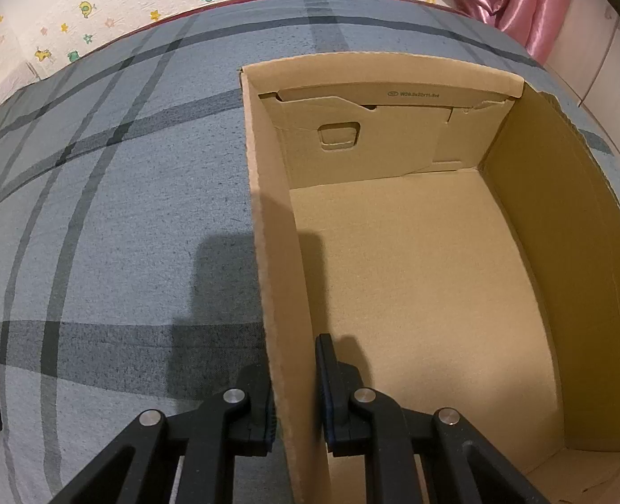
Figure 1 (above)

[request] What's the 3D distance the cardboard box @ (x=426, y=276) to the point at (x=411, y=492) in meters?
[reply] 0.165m
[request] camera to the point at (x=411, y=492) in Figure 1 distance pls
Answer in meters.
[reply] 0.040m
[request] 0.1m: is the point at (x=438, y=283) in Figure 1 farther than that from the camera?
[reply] yes
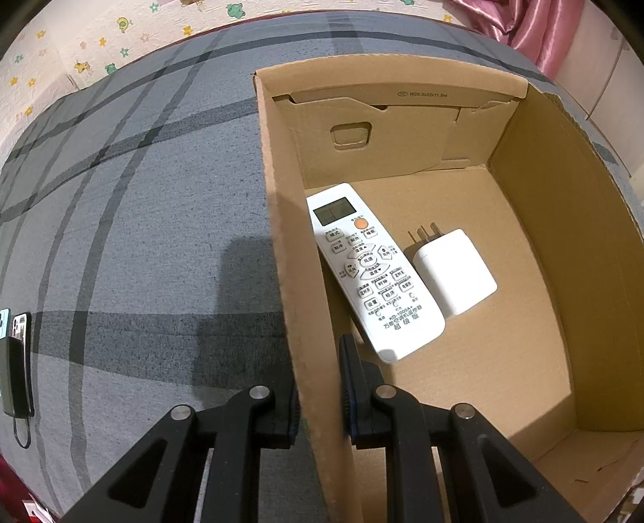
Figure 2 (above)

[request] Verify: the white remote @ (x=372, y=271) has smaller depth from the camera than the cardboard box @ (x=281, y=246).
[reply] no
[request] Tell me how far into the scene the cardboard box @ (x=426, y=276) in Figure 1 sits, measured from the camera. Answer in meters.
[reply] 0.188m
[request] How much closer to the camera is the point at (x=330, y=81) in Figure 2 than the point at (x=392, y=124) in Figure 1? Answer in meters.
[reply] 0.048m
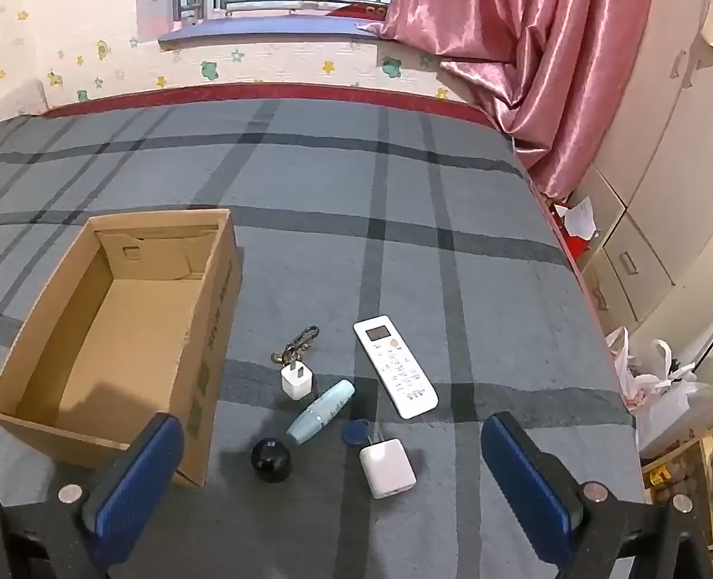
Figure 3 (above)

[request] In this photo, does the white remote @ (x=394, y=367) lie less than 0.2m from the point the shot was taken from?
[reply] no
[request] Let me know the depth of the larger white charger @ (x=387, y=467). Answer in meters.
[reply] 0.315m
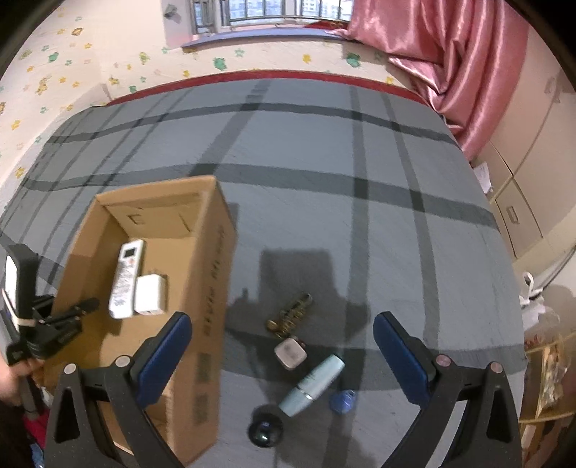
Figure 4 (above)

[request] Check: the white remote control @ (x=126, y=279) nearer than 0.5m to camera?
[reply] yes
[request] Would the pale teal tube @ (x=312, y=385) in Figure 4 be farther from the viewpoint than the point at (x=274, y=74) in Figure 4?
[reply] no
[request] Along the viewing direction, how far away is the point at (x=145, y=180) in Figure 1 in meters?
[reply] 0.243m
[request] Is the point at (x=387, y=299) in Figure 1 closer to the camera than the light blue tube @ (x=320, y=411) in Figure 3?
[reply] yes
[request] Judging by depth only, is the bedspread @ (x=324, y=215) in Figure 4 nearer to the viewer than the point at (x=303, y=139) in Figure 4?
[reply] yes
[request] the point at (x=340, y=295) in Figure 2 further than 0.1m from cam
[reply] yes
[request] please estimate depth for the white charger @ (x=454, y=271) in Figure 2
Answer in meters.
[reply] 0.151m
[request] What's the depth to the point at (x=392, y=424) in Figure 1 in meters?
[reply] 0.063m
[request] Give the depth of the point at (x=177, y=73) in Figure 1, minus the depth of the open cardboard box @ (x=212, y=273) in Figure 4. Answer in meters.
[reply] 0.122m
